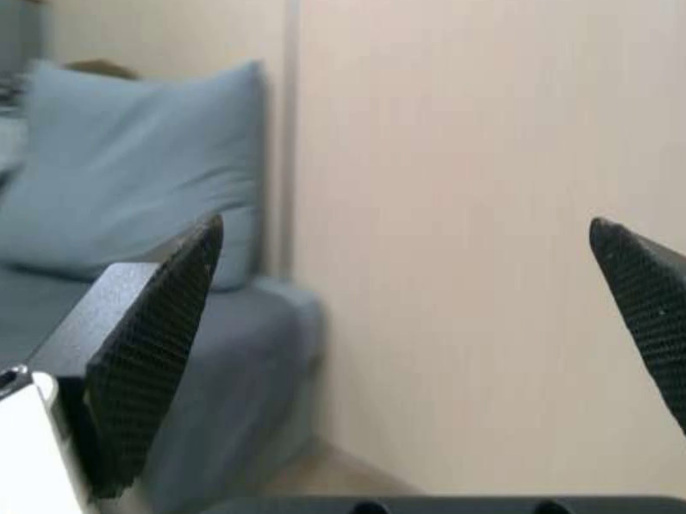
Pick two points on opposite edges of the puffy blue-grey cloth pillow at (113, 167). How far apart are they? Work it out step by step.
Physical size ≈ 57.9 cm
Edges: (25, 162), (261, 177)
Apparent size = √((261 - 25)² + (177 - 162)²) = 236 px
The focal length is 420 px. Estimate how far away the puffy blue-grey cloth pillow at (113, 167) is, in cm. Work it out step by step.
Depth = focal length · physical size / apparent size = 420 · 57.9 / 236 = 103.0 cm
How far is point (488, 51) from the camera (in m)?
0.752
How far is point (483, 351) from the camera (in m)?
0.812
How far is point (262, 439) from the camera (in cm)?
82.0
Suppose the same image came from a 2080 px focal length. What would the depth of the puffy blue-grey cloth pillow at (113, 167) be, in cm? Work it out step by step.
Depth = focal length · physical size / apparent size = 2080 · 57.9 / 236 = 510.3 cm
